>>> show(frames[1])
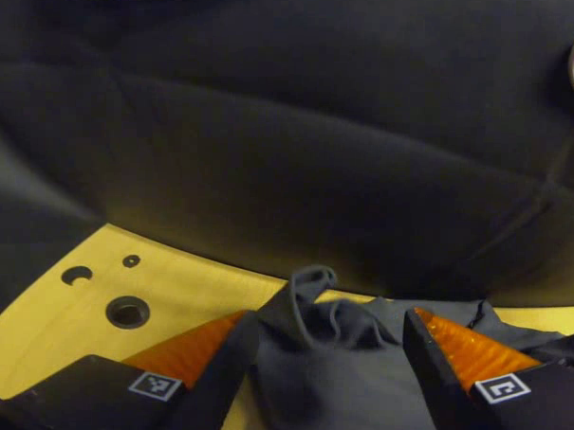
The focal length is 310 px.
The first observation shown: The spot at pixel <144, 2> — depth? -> 5.4 in.
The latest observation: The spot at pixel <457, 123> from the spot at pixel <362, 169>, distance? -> 2.9 in.
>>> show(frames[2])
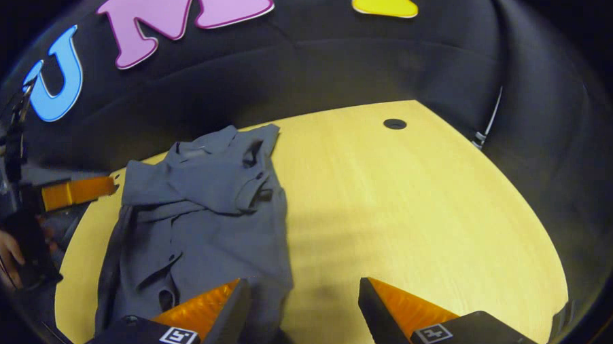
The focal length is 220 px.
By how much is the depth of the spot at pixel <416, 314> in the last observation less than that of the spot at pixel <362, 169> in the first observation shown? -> 4.9 in.
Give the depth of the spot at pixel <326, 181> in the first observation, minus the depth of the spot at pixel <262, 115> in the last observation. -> -13.6 in.
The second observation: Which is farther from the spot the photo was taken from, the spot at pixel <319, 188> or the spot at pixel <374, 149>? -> The spot at pixel <374, 149>.
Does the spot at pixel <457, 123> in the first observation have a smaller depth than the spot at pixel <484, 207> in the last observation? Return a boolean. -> True
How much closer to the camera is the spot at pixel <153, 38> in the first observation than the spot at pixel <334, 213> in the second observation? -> 6.0 in.
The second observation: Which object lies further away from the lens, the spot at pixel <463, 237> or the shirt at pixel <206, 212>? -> The shirt at pixel <206, 212>.
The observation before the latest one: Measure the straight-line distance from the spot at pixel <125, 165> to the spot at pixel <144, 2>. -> 6.7 in.
